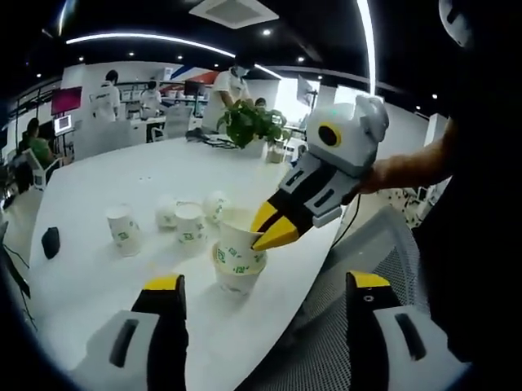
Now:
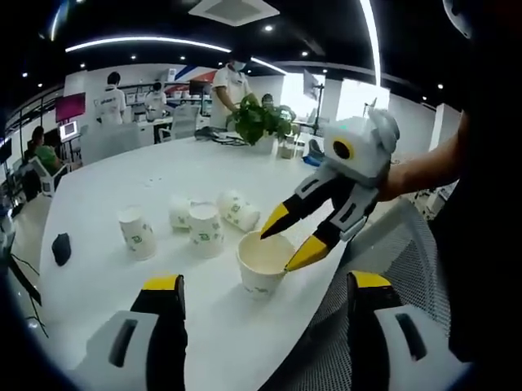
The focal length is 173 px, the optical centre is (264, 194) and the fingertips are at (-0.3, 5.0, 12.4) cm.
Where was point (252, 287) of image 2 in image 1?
[226, 286]
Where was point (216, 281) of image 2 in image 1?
[197, 279]
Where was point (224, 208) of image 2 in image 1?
[210, 210]
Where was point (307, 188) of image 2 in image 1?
[292, 182]
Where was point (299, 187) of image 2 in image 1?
[284, 181]
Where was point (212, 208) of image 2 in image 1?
[197, 208]
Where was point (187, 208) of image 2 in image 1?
[173, 207]
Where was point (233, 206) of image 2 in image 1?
[218, 207]
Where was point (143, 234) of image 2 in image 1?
[129, 231]
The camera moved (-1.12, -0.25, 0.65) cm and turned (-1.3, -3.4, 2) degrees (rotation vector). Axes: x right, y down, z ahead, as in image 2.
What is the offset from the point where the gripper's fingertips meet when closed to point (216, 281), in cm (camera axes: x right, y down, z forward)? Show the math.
Match in image 1: (197, 279)
Lens distortion: too large to triangulate
Depth ≈ 25.0 cm
Right of the camera ≈ -7.9 cm
Down from the camera ≈ 14.3 cm
From the fingertips = (right, down, depth) − fingertips = (-7.9, 14.3, 25.0) − (-0.3, 5.0, 12.4) = (-7.6, 9.3, 12.6) cm
Between the fingers? no
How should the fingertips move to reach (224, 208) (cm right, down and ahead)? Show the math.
Match in image 1: (210, 210)
Lens distortion: small
With the camera's turn undone = (210, 210) rotated by (1.3, 3.4, -2) degrees = (222, 207)
Parallax in x = 222 − 224 = -2 px, too small to triangulate
Depth ≈ 35.7 cm
Right of the camera ≈ -8.4 cm
Down from the camera ≈ 3.0 cm
From the fingertips = (right, down, depth) − fingertips = (-8.4, 3.0, 35.7) − (-0.3, 5.0, 12.4) = (-8.1, -2.0, 23.3) cm
Between the fingers? no
